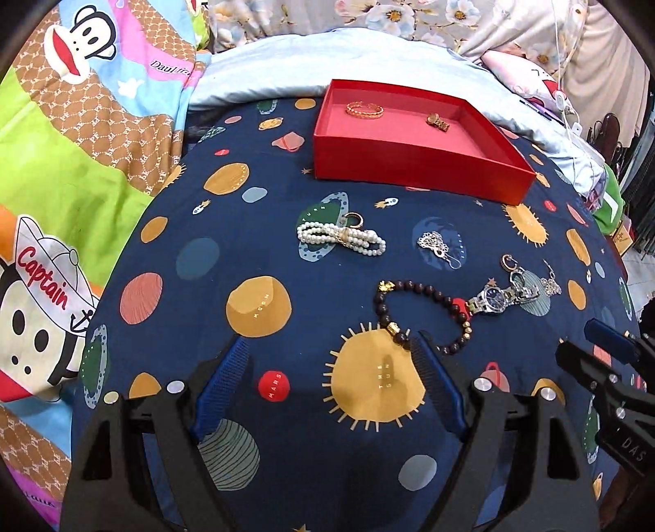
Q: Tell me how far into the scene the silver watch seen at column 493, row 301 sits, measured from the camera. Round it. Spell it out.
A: sixteen centimetres
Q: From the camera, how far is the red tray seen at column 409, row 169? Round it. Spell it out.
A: twenty-two centimetres
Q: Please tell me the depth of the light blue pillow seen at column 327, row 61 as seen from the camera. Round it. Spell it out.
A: forty-six centimetres
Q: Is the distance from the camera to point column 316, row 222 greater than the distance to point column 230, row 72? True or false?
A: false
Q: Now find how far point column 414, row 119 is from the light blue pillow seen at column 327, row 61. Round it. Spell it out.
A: thirty-two centimetres
